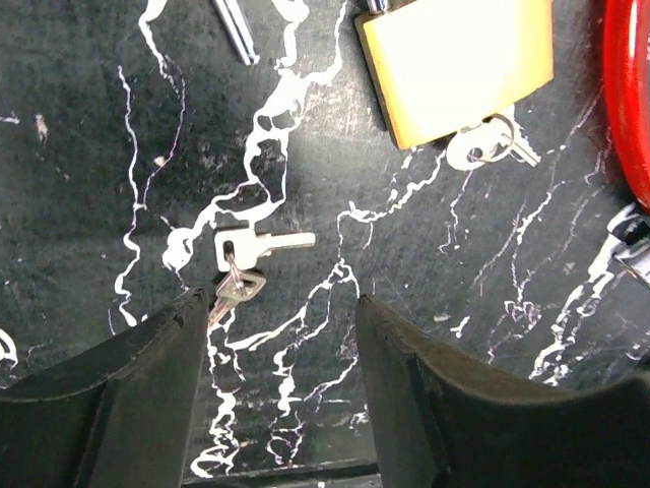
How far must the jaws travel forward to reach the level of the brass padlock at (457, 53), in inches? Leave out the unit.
1.9
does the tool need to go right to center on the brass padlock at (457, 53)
yes
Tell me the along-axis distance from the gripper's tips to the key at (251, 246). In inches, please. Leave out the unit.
1.3
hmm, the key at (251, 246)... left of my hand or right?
left
